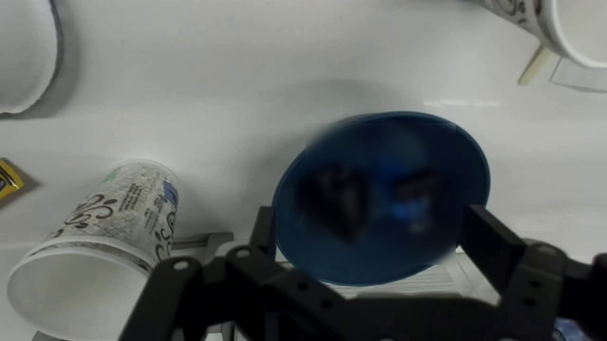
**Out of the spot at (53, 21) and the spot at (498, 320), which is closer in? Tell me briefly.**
The spot at (498, 320) is closer.

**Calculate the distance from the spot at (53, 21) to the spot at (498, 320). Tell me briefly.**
roughly 29.4 centimeters

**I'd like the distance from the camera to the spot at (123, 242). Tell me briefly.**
The spot at (123, 242) sits about 20.5 centimeters away.

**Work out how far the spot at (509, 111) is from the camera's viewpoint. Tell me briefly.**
It's 30.8 centimeters away.

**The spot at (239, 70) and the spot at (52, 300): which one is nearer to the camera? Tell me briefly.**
Pretty sure it's the spot at (52, 300).

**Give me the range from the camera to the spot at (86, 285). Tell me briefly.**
Maybe 22.1 centimeters.

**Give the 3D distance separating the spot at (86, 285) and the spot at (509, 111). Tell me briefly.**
Around 35.4 centimeters.

